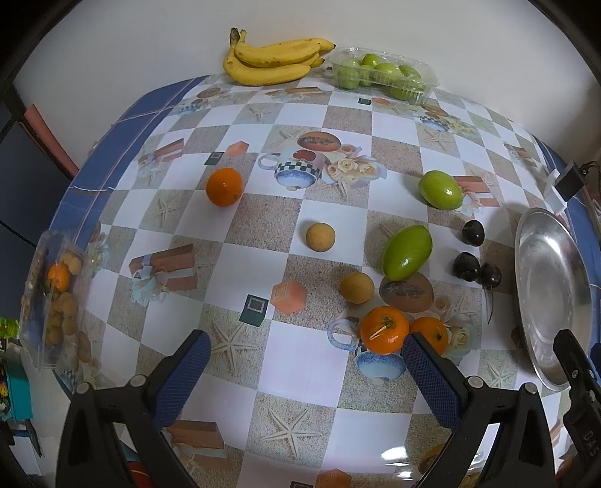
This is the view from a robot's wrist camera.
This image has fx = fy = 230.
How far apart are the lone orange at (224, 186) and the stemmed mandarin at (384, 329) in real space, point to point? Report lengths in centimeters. Approximately 18.6 cm.
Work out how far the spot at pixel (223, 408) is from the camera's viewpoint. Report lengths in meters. 0.160 m, roughly.
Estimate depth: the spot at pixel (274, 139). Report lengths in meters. I'd estimate 0.262 m.
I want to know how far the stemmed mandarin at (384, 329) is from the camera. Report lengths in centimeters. That's 14.8 cm.
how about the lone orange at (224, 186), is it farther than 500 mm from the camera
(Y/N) N
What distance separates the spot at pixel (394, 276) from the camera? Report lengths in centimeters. Estimated at 17.2 cm.
